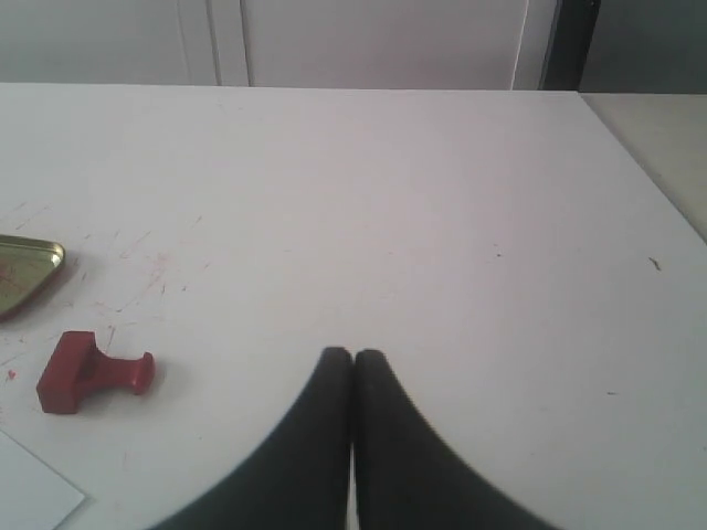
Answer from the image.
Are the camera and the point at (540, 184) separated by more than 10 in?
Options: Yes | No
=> Yes
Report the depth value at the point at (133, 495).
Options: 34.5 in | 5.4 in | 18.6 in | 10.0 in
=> 10.0 in
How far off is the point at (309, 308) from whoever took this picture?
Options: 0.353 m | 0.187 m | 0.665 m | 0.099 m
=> 0.353 m
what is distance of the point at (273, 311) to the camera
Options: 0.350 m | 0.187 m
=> 0.350 m
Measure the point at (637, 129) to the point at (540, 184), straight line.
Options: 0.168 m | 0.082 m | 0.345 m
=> 0.168 m
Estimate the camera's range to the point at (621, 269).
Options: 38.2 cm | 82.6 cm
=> 38.2 cm
